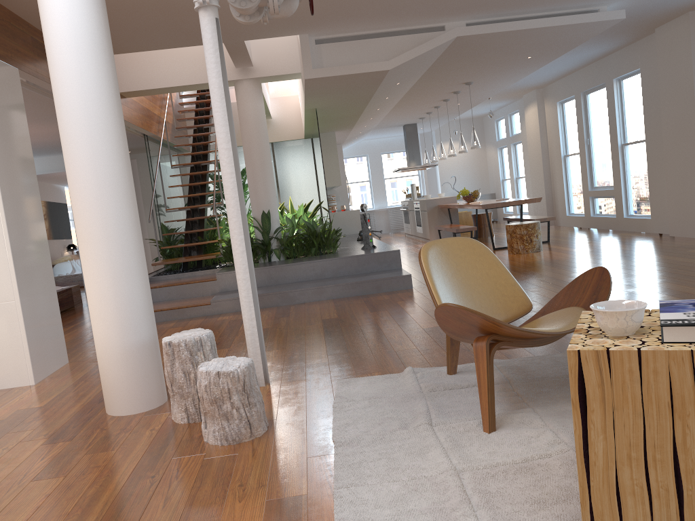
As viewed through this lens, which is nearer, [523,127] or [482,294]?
[482,294]

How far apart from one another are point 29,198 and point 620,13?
5.91 m

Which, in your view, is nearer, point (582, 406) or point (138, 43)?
point (582, 406)

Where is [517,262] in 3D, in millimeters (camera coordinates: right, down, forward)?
(2072, 21, 7334)

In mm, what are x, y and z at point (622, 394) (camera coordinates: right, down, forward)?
(720, 352, 1579)

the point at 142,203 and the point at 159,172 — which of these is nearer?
the point at 159,172

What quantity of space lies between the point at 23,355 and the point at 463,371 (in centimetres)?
298

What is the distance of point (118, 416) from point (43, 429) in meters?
0.38

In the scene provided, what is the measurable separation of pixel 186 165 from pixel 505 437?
778cm

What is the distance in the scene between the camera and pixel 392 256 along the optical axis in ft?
22.5

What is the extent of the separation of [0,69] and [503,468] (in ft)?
13.8

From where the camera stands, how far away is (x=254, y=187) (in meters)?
7.32

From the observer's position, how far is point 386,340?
4161 millimetres

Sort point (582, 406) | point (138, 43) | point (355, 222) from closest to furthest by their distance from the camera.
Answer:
point (582, 406), point (138, 43), point (355, 222)

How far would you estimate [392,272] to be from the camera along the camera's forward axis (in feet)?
21.7

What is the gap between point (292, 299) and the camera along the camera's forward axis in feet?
20.4

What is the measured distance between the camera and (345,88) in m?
6.90

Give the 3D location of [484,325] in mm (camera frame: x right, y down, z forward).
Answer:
(552, 264, 2428)

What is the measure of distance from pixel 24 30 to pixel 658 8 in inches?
255

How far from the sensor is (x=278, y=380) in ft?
11.5

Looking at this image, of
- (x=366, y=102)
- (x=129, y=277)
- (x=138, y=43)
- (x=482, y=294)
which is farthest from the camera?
(x=366, y=102)

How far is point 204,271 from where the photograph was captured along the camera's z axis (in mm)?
7277

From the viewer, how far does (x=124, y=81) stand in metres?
7.06
